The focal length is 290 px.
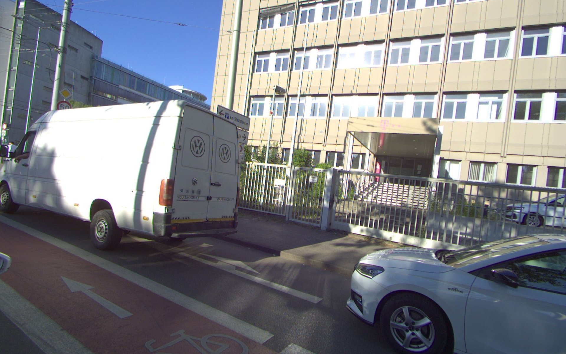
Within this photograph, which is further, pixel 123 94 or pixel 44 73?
pixel 123 94

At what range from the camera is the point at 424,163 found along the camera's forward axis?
80.3 feet

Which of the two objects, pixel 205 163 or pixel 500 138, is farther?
pixel 500 138

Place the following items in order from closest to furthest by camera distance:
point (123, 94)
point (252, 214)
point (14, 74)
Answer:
point (252, 214), point (14, 74), point (123, 94)

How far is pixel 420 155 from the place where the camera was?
74.8 ft

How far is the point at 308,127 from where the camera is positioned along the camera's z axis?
28861 millimetres

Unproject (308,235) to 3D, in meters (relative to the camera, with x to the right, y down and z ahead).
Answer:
(0.72, 1.44, 8.68)

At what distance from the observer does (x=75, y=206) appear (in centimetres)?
545

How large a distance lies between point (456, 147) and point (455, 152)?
401mm

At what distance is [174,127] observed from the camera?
4.56 meters

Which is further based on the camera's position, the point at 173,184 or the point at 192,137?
the point at 192,137

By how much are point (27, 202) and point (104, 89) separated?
218 ft

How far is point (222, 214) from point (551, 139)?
25.5 m

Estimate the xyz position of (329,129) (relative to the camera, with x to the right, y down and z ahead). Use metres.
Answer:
(4.36, -5.15, 27.83)

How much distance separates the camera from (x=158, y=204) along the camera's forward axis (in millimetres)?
4425

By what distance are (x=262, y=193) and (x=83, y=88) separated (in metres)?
63.7

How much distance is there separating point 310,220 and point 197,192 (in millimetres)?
6020

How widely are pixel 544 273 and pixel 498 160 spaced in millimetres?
22589

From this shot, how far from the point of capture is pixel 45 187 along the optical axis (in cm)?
603

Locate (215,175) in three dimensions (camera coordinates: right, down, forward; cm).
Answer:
(-125, -16, 532)

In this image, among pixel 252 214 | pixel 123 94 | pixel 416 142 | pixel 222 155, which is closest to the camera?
pixel 222 155

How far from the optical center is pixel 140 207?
4.58 meters

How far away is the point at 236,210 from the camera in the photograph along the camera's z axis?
5.77m
